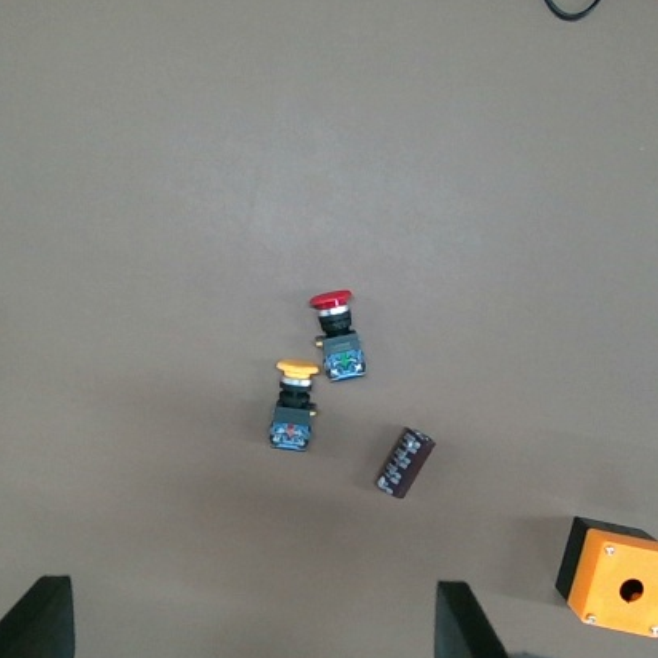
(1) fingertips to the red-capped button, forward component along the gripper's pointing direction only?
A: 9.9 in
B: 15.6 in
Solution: B
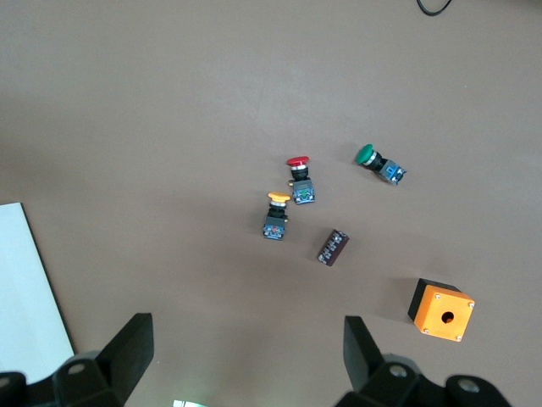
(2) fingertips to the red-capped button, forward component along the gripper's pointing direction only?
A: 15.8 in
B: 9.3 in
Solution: A
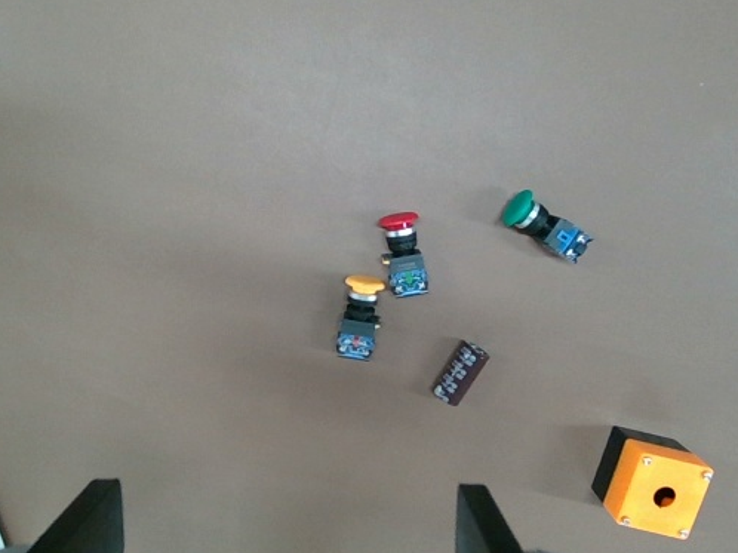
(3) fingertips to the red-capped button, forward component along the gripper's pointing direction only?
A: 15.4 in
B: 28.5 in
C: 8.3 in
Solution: A
